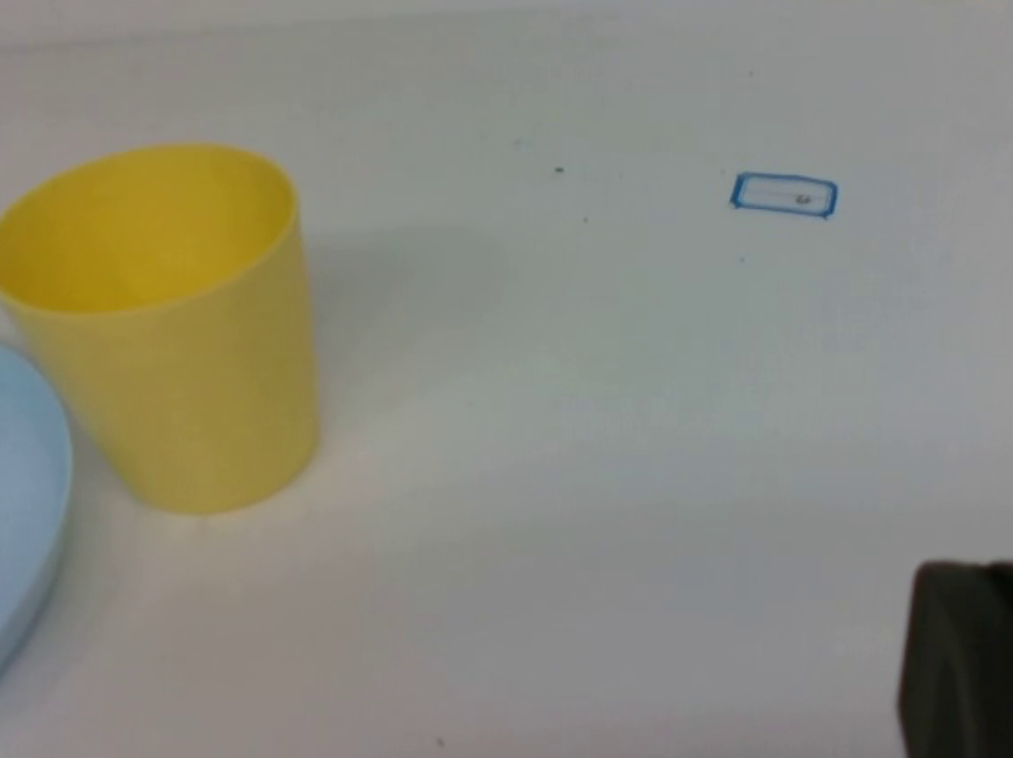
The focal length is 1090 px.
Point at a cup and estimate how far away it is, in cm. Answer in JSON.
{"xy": [167, 327], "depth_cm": 26.8}
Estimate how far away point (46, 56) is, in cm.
54.5
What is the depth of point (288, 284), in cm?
29.5
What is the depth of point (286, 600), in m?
0.302
